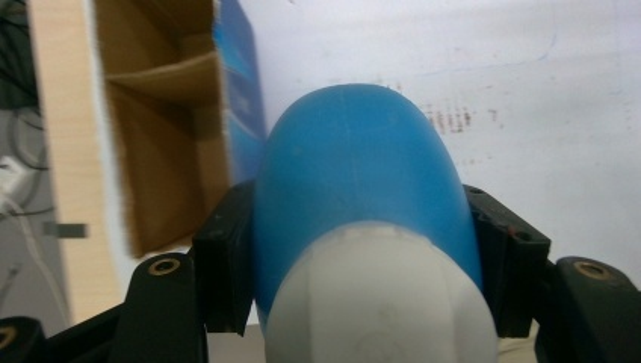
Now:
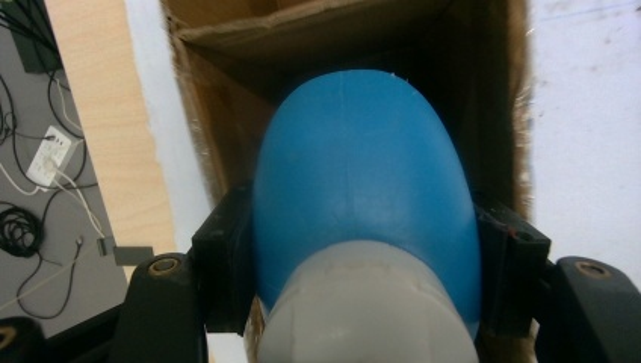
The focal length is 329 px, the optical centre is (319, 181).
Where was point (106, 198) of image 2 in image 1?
[57, 188]
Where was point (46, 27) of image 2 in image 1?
[20, 71]
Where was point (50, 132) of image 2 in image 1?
[5, 161]
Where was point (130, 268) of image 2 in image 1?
[71, 243]
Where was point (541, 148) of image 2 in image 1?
hidden
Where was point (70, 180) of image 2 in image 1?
[16, 207]
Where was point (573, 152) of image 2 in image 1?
hidden
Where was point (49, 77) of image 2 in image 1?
[12, 113]
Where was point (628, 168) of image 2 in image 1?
hidden
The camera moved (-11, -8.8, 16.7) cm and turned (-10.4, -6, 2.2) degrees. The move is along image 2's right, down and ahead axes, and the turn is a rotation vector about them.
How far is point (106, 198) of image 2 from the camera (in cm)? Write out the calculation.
Same point in image 1: (57, 188)
Lens distortion: small
Without the rotation = (57, 188) rotated by (10.4, 6, -2.2) degrees = (106, 138)
Shift in y = 138 - 198 = -60 px
Pixels from centre = 138 - 181 = -43 px
Depth = (focal length · move down - pixels from centre · move ahead) / shift = (329 · (-8.8) - (-43) · 16.7) / (-60) = (-2895.2 - (-718.1)) / (-60) = -2177.1 / (-60) = 36.3 cm
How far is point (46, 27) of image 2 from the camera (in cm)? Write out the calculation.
Same point in image 1: (20, 71)
Lens distortion: small
Without the rotation = (20, 71) rotated by (10.4, 6, -2.2) degrees = (54, 24)
Shift in x = 54 - 46 = 8 px, too small to triangulate
Estimated depth ≈ 105.6 cm
